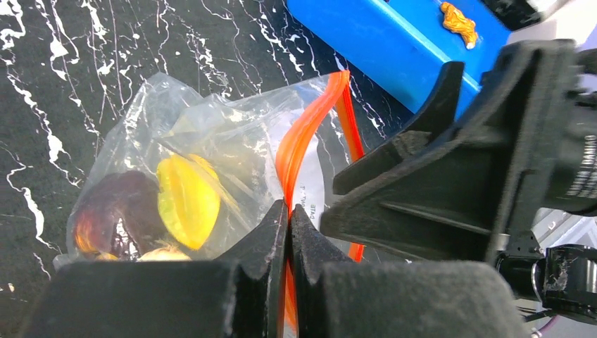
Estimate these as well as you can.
Prompt: Work out which of the surface at (x=396, y=223) and the surface at (x=164, y=104) is closer to the camera.
Response: The surface at (x=396, y=223).

Prompt: How far is the surface at (x=144, y=94) away from the surface at (x=164, y=104)? Answer in metres.
Response: About 0.024 m.

Prompt: Give me the depth of the surface at (x=582, y=148). Answer in metres.
Response: About 0.136 m.

Prompt: What's the distance to the surface at (x=584, y=234) from the camera position? Answer in metres.
Response: About 0.569 m.

Prompt: In terms of distance from the camera, does the surface at (x=69, y=204) exceed the surface at (x=144, y=94)? (Y/N)
Response: N.

Prompt: distance the surface at (x=396, y=223) and the surface at (x=69, y=204)
Answer in metres.
Response: About 0.309 m.

Prompt: Please report the distance between the lens and the surface at (x=197, y=25). Answer in metres.
Response: About 0.383 m.

